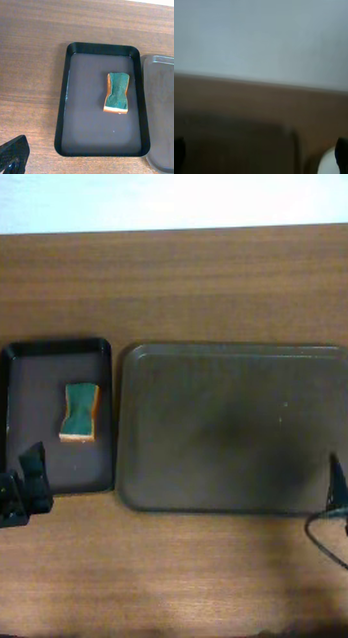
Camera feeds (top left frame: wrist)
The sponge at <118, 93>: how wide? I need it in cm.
4.6
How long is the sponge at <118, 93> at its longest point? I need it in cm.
10.0
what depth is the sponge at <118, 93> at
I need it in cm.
36.3
